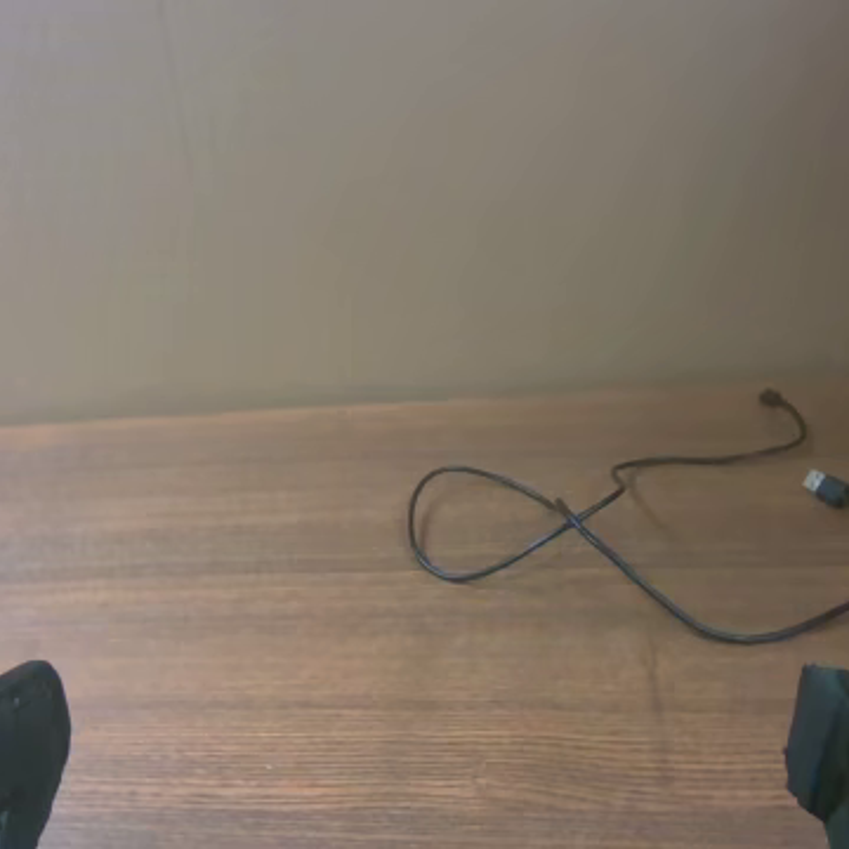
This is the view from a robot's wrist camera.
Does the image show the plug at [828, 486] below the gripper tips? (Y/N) N
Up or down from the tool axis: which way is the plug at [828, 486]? down
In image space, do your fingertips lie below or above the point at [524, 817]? above
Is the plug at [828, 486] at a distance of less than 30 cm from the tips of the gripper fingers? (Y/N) N
